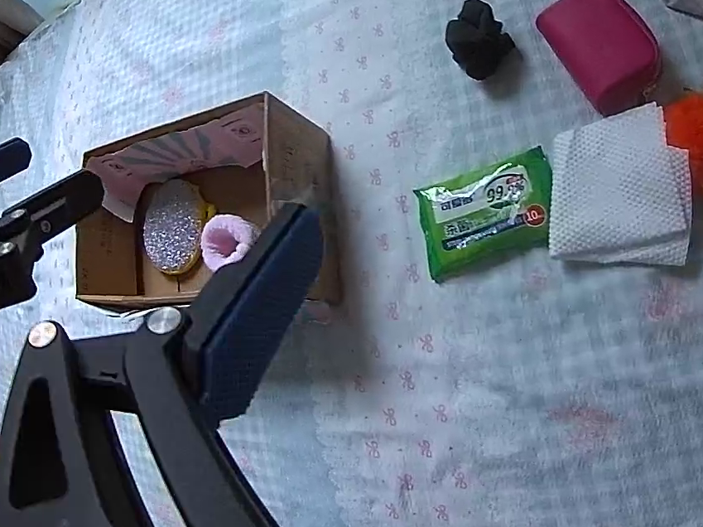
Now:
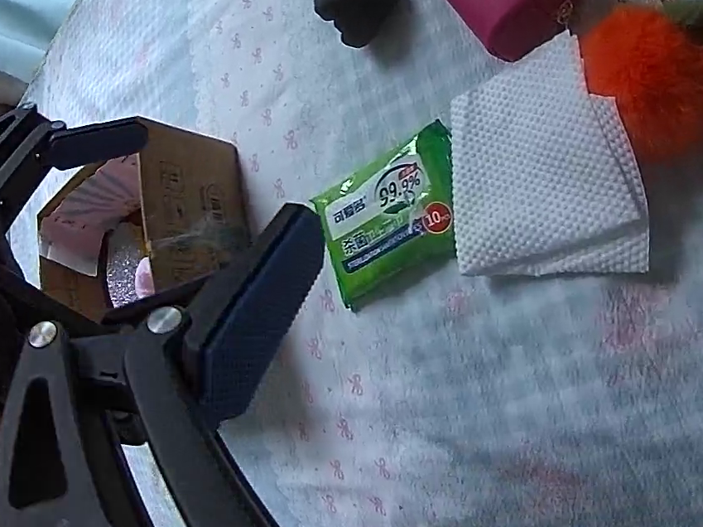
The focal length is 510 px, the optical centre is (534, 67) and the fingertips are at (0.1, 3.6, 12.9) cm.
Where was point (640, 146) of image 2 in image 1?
[695, 183]
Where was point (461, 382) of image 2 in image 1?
[527, 341]
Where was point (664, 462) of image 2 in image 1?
[675, 405]
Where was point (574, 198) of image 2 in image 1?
[644, 211]
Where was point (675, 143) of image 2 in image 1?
out of view
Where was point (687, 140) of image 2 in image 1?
out of view
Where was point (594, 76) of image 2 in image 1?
[674, 135]
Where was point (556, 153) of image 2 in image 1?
[636, 181]
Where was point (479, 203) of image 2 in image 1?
[573, 208]
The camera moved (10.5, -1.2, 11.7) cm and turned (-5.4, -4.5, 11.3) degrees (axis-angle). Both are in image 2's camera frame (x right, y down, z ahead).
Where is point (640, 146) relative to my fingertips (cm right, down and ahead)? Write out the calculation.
In image 1: (695, 183)
Lens distortion: too large to triangulate
Depth by eye ~ 22.3 cm
Right of the camera = (x - centre x) * depth / focal length = (640 - 534) * 22.3 / 510 = 4.6 cm
Down from the camera = (y - centre y) * depth / focal length = (146 - 67) * 22.3 / 510 = 3.5 cm
Offset = (right, down, depth) - fingertips = (4.6, 3.5, 22.3) - (0.1, 3.6, 12.9) = (4.5, -0.1, 9.4) cm
Between the fingers? no
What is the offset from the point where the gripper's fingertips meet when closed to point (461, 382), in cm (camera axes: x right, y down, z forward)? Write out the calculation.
In image 1: (527, 341)
Lens distortion: too large to triangulate
Depth by eye ~ 25.6 cm
Right of the camera ~ -4.3 cm
Down from the camera ~ 18.5 cm
Offset = (right, down, depth) - fingertips = (-4.3, 18.5, 25.6) - (0.1, 3.6, 12.9) = (-4.4, 14.9, 12.7) cm
Between the fingers? no
